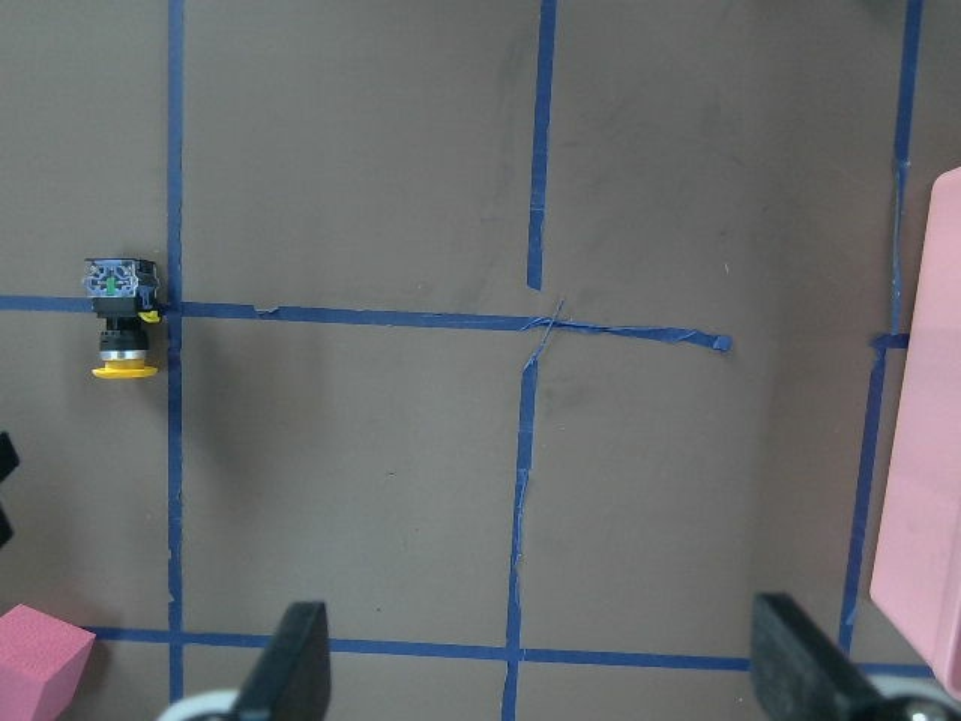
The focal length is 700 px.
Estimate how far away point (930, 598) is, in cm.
41.2
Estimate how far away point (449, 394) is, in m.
0.475
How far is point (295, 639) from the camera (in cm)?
12.8
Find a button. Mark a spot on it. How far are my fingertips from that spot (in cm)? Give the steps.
Where the fingertips would meet: pixel (535, 614), depth ≈ 16.0 cm
Button: pixel (119, 316), depth ≈ 44.3 cm
Ahead = object depth - fingertip depth = 44.3 - 16.0 = 28.3 cm
Right of the fingertips ≈ -24.3 cm
Down from the fingertips ≈ -8.8 cm
Total distance = √(ahead² + right² + down²) = √(28.3² + (-24.3)² + (-8.8)²) = 38.3 cm
